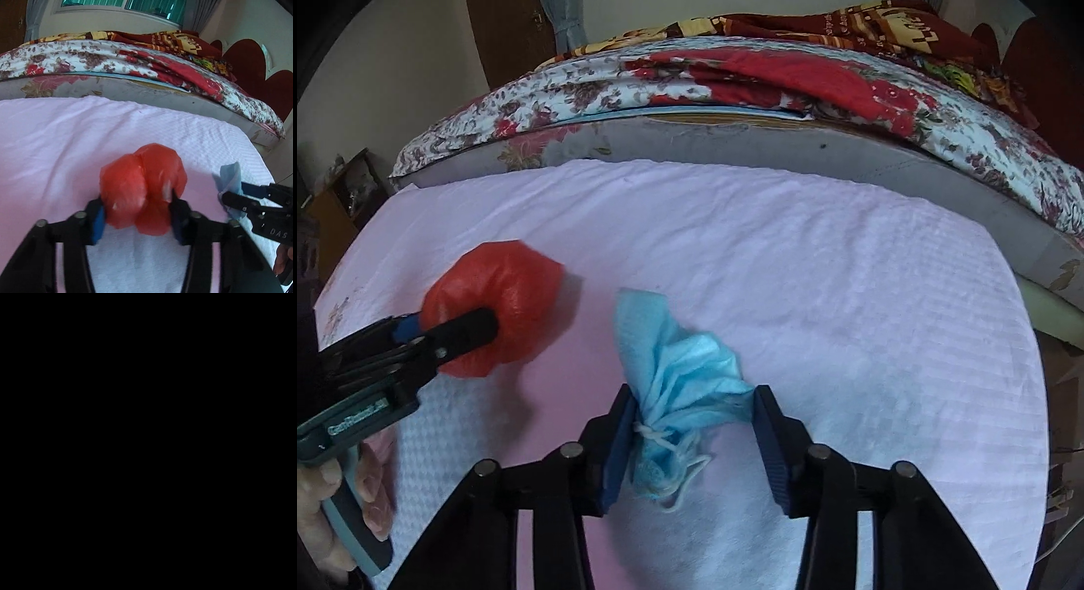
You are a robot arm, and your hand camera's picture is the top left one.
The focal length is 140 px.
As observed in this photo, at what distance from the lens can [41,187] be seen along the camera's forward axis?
0.343 ft

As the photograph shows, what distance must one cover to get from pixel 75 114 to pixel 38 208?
0.509 ft

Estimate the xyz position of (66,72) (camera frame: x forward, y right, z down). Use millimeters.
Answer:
(238, -175, -169)

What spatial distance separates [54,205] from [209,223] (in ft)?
0.421

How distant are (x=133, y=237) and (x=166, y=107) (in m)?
0.309

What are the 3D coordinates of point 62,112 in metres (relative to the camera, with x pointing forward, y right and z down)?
(0.193, -0.137, -0.059)

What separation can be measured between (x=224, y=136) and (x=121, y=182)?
28.8cm

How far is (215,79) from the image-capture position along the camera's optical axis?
40.8 cm

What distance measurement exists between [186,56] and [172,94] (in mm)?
960

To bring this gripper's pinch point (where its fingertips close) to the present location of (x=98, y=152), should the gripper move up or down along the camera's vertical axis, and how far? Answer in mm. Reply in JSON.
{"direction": "up", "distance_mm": 35}

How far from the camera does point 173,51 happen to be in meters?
0.971

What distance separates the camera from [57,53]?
216mm

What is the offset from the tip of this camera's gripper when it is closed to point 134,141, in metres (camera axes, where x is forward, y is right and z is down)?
(0.062, -0.008, -0.048)

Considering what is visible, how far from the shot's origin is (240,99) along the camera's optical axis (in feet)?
1.366

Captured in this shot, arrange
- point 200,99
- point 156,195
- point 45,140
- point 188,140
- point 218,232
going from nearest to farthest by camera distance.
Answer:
point 218,232 < point 156,195 < point 45,140 < point 188,140 < point 200,99

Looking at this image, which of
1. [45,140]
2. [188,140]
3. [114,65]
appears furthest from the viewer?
[114,65]

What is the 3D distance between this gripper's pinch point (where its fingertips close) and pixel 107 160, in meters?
0.052

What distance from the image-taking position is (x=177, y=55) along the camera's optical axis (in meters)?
0.962

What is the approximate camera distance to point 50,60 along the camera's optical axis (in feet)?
0.703

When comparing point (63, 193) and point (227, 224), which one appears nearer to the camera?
point (227, 224)

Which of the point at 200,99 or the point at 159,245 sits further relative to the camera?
the point at 200,99

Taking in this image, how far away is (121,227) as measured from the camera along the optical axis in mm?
95

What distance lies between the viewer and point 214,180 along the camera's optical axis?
182 millimetres

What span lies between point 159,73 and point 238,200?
1.012 feet

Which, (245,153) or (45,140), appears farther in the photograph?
(245,153)

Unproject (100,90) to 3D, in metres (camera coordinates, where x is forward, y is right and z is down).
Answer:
(0.287, -0.103, -0.131)

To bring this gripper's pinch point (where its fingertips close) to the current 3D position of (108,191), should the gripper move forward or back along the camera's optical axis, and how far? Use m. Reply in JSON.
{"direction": "back", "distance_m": 0.036}
